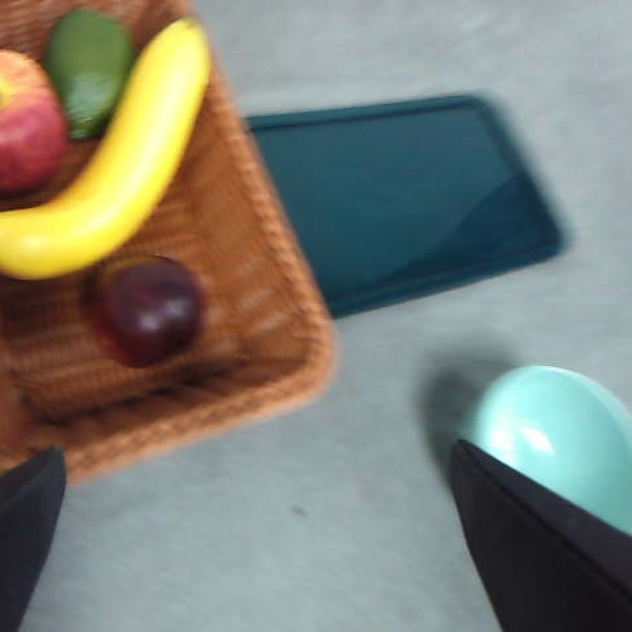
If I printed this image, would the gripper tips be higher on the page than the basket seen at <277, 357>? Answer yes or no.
No.
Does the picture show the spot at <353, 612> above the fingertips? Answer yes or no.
No.
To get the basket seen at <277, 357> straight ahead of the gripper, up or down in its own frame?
Down.
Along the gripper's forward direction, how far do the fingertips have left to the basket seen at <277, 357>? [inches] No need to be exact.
Around 8 in.
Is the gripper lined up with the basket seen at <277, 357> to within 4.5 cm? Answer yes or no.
No.
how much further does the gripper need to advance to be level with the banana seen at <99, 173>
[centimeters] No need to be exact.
Around 24 cm.
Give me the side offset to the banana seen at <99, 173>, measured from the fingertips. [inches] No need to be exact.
Left by 4 in.
